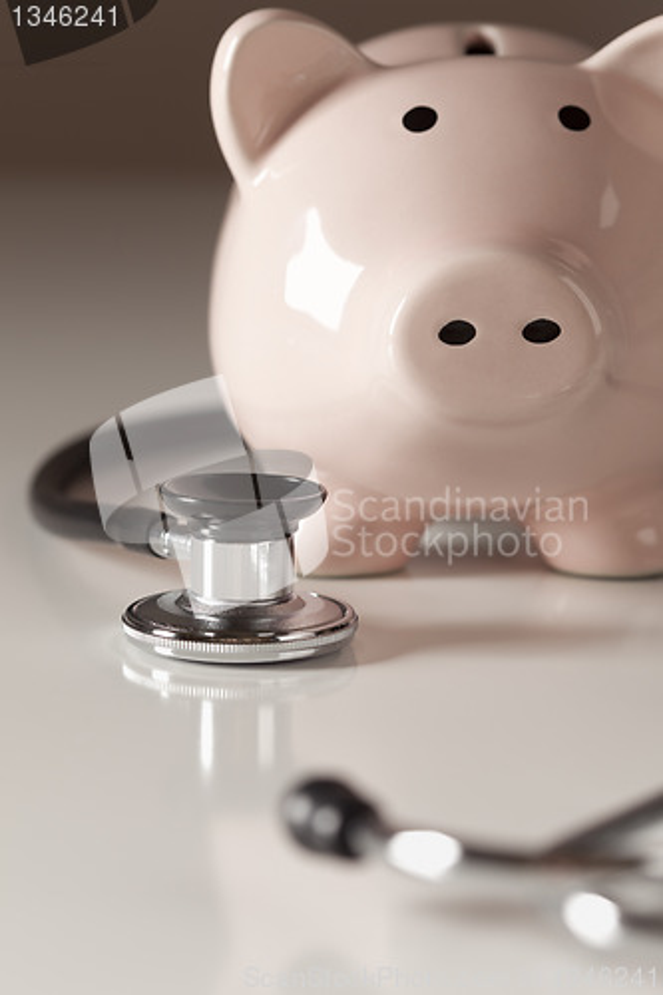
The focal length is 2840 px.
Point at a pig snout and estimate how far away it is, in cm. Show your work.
Position in the image: (502, 335)
Edge pixels: (395, 343), (612, 319)
Size in the image = √((612 - 395)² + (343 - 319)²) = 218 px
Actual size ≈ 4.5 cm
Depth = focal length × actual size / size in the image = 2840 × 4.5 / 218 = 58.6 cm
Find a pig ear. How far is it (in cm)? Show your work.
Position in the image: (273, 80)
Edge pixels: (220, 142), (323, 24)
Size in the image = √((323 - 220)² + (142 - 24)²) = 157 px
Actual size ≈ 3.4 cm
Depth = focal length × actual size / size in the image = 2840 × 3.4 / 157 = 61.5 cm
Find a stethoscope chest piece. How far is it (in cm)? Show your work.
Position in the image: (239, 576)
Edge pixels: (237, 474), (239, 661)
Size in the image = √((239 - 237)² + (661 - 474)²) = 187 px
Actual size ≈ 3.8 cm
Depth = focal length × actual size / size in the image = 2840 × 3.8 / 187 = 57.7 cm
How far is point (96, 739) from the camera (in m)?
0.54
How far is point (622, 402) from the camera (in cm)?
60.3
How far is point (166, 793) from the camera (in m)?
0.51
